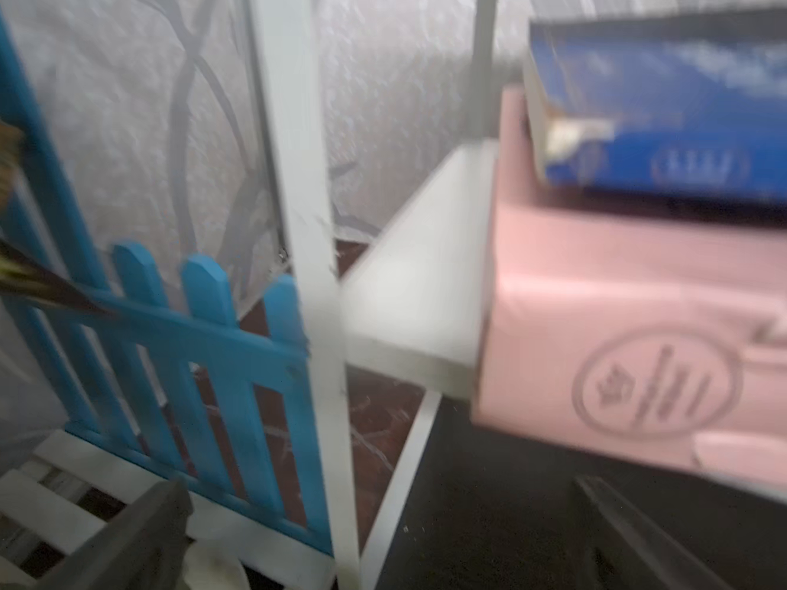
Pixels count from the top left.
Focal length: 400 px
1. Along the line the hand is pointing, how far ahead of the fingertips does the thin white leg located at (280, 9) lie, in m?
0.022 m
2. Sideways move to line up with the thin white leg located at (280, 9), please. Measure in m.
left 0.017 m
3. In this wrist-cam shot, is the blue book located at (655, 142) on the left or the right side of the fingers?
right
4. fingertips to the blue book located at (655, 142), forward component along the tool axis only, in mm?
19 mm
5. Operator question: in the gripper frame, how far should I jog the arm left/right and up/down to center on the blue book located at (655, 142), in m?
right 0.055 m and up 0.074 m
